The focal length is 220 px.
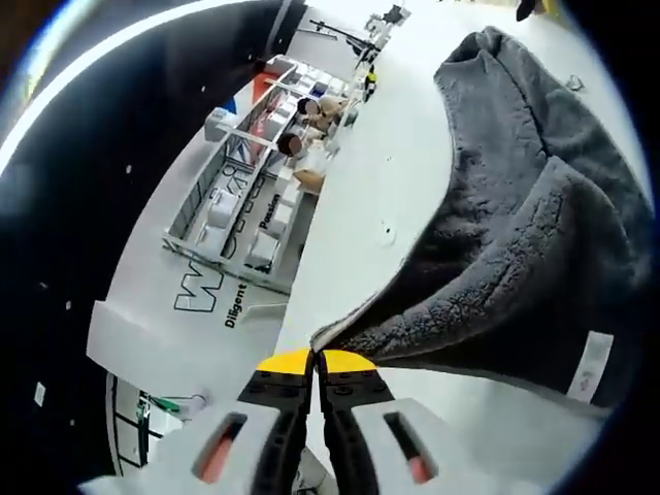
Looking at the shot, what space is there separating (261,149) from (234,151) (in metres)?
0.558

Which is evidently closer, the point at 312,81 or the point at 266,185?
the point at 266,185

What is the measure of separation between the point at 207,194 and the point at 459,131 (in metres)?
2.819

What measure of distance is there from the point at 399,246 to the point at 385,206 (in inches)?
5.08

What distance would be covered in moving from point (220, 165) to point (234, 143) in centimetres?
40.9

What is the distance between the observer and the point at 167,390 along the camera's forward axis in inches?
57.66

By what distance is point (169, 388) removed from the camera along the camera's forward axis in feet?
4.886

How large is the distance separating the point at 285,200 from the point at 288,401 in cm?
236.2

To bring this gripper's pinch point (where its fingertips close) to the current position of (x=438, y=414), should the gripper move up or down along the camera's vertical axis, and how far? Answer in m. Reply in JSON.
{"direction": "down", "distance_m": 0.131}

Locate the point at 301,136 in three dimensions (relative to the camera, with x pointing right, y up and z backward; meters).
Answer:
(-0.324, 1.642, -2.875)

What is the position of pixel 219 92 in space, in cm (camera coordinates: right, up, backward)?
(-175.6, 262.9, -262.9)

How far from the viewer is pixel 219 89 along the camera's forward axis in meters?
2.571

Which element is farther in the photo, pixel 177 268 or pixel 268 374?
pixel 177 268

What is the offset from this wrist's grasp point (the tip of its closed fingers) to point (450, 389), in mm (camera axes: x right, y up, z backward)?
(139, -101, -45)

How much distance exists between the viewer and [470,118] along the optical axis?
0.796 feet

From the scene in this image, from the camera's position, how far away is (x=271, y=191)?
2.891 meters

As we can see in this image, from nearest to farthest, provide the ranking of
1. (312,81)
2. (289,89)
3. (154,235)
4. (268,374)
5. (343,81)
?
(268,374), (154,235), (289,89), (312,81), (343,81)

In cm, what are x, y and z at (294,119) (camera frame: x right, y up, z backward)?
(-46.2, 203.9, -296.4)

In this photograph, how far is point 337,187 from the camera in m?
0.850

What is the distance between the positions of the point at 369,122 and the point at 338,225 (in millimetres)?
481

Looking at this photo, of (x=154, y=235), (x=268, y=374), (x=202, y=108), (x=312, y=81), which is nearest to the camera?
(x=268, y=374)

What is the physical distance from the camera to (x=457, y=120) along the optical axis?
0.276 m

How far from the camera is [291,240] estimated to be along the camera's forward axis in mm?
2628

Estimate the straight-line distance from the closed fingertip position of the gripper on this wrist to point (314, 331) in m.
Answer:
0.469

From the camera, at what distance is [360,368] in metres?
0.084

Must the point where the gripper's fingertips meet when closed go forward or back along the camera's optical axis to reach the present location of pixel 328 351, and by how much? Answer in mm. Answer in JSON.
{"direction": "back", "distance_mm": 22}
